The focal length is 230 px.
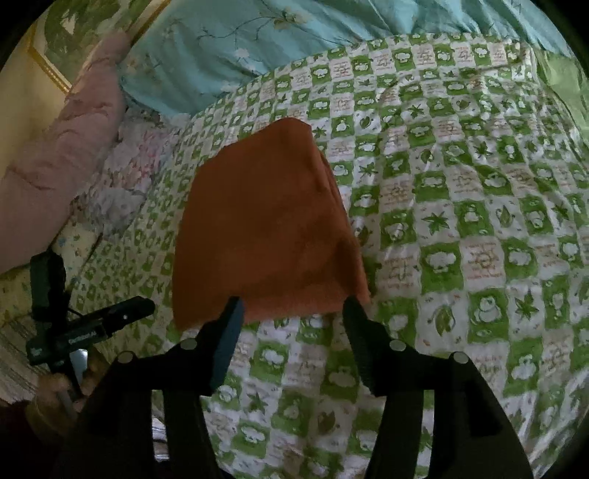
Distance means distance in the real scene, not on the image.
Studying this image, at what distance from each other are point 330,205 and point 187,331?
23.8 cm

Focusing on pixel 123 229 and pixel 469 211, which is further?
pixel 123 229

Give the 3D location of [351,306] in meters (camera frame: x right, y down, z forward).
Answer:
(0.030, 0.032, 0.110)

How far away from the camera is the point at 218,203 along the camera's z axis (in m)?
0.295

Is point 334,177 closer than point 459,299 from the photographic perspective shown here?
No

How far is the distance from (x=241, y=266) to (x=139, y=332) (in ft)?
0.846

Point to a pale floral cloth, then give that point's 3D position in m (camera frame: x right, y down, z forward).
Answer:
[124, 177], at (-0.479, -0.190, 0.501)

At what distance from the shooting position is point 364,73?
1.022 ft

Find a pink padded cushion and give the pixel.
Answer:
[62, 147]

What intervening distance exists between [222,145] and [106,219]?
43.8 centimetres

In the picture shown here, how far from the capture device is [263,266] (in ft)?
0.733

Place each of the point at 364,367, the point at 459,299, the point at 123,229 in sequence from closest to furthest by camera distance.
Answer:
1. the point at 364,367
2. the point at 459,299
3. the point at 123,229

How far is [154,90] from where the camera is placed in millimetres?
461

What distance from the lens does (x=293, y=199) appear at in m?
0.244

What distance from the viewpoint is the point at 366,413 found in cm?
13.3

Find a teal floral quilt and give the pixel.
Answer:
[239,44]

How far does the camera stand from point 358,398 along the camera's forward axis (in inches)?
5.72

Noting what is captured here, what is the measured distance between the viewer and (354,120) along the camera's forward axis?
0.308m

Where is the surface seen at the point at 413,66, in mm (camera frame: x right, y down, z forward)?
(214, -310, 263)

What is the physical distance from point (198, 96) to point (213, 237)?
478 millimetres
